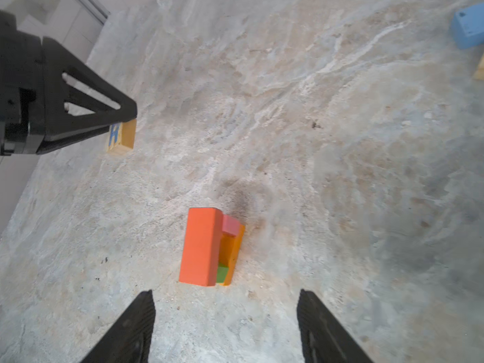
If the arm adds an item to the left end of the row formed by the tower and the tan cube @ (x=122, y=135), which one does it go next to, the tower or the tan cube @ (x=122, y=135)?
the tan cube
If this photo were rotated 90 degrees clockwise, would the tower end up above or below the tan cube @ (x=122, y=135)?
below
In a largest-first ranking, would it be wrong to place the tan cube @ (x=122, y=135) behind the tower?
no
